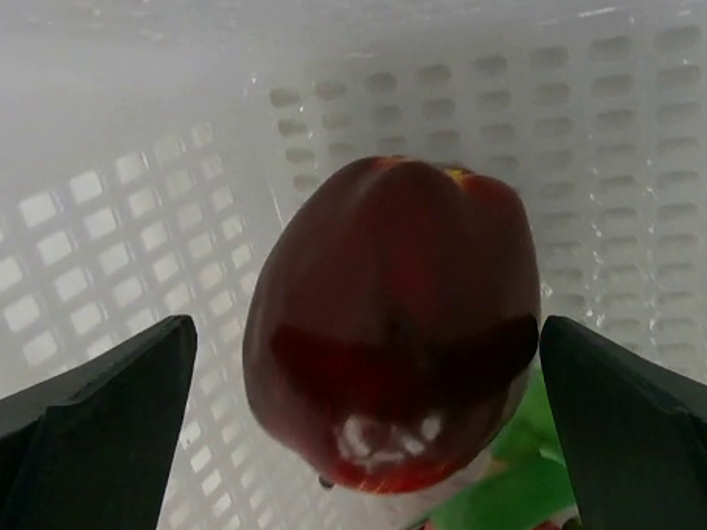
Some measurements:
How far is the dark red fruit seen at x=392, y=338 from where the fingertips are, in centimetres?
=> 1.8 cm from the fingertips.
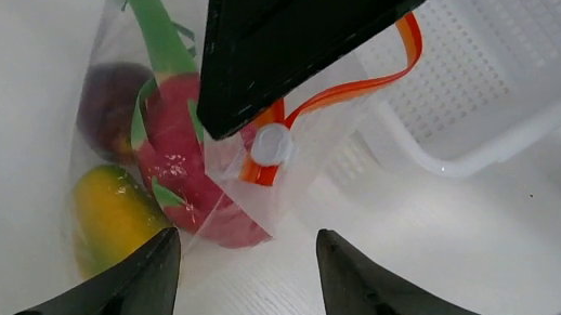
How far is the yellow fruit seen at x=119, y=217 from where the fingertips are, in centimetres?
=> 16.9 cm from the fingertips.
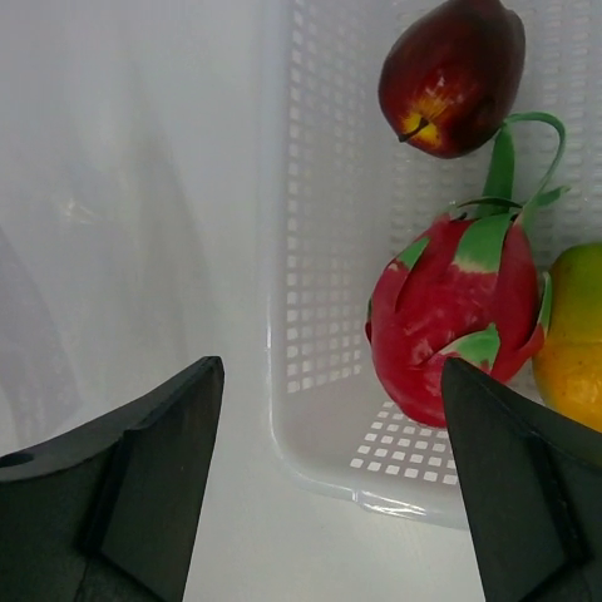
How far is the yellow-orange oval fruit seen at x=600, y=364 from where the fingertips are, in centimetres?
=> 16.2 cm from the fingertips.
